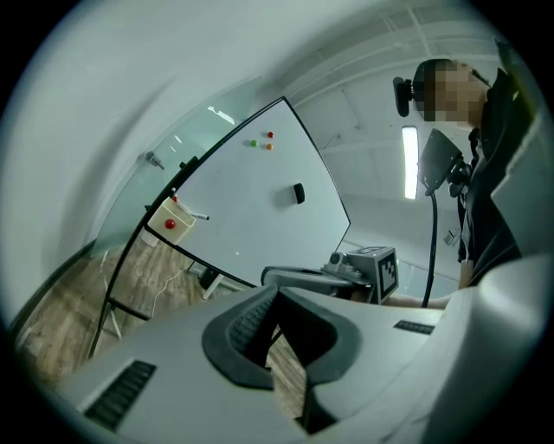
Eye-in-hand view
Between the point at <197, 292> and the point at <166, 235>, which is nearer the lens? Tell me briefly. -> Going with the point at <166, 235>.
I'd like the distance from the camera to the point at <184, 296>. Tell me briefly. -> Approximately 1.26 m.
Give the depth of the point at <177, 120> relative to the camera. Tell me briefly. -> Close to 0.71 m.
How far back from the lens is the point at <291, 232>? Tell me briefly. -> Approximately 0.74 m.
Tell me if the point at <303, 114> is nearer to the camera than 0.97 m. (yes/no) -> no
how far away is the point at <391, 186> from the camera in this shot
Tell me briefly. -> 2.41 m, roughly.
